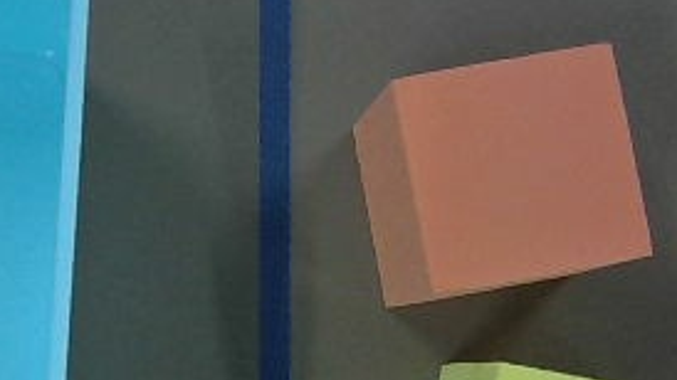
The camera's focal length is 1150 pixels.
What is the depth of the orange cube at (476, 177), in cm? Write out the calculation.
Actual size ≈ 7.7 cm
Endpoints: (368, 197), (630, 149)
Size in the image = sqrt((630 - 368)^2 + (197 - 149)^2) = 266 px
Depth = focal length * actual size / size in the image = 1150 * 7.7 / 266 = 33.3 cm
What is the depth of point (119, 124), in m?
0.37
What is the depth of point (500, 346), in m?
0.37
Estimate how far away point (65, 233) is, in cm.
27.1
